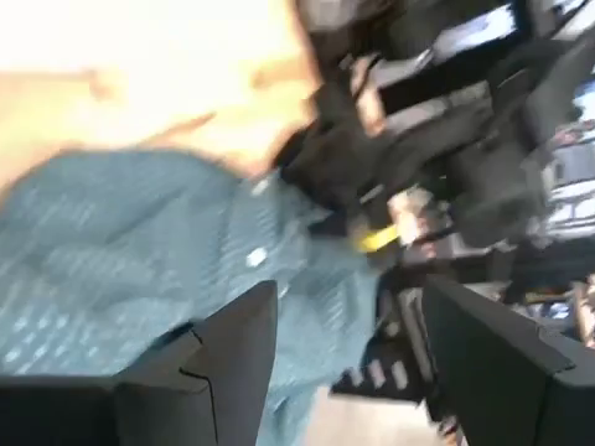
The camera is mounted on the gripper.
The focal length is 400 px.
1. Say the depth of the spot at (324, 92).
I'd say 604 mm.
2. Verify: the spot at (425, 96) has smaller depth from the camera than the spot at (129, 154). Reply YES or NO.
NO.
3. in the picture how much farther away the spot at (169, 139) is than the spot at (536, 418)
It's 319 mm deeper.
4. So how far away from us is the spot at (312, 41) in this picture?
586 mm from the camera.
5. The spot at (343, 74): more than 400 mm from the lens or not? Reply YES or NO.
YES.
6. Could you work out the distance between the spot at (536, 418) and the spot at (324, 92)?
Just about 593 mm.
